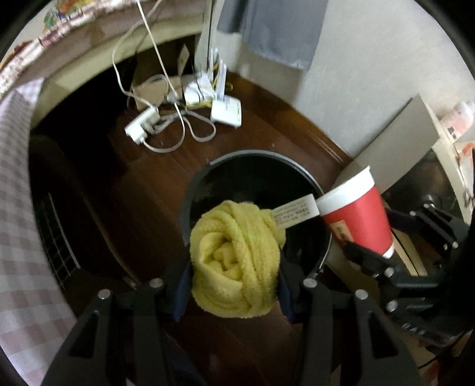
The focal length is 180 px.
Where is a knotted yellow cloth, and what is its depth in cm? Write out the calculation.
Pixel: (236, 241)
Edge pixels: (190, 254), (279, 265)
Size in the image = √((279 − 190)² + (265 − 254)²) = 90 px
Physical size ≈ 4.9 cm
Distance = focal length × physical size / size in the image = 180 × 4.9 / 90 = 9.8 cm
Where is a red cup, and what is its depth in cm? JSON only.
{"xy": [352, 209], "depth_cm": 11.7}
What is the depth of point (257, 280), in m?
0.087
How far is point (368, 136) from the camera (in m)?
0.449
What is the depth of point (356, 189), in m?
0.113
